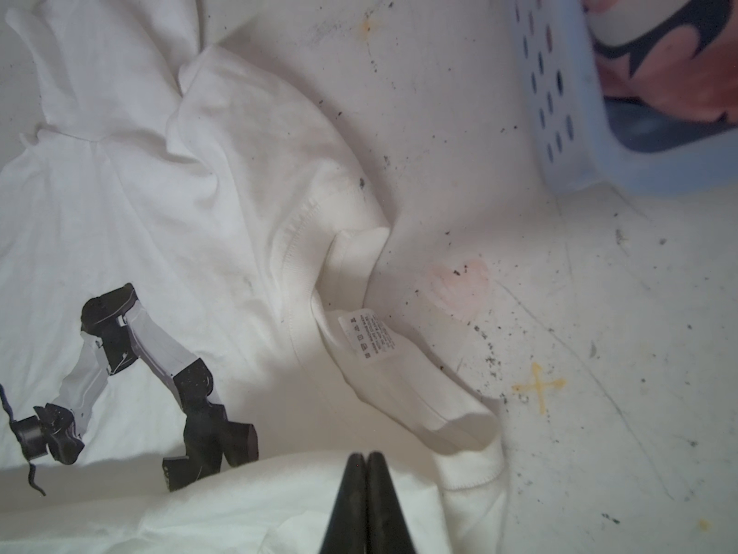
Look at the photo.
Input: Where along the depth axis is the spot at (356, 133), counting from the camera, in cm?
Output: 18.7cm
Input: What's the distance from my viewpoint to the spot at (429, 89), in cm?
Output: 17.5cm
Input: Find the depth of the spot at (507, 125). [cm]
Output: 16.5cm
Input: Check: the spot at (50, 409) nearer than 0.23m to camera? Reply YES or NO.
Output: NO
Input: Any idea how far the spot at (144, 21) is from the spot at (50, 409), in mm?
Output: 330mm
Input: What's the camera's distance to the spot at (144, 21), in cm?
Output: 22.6cm
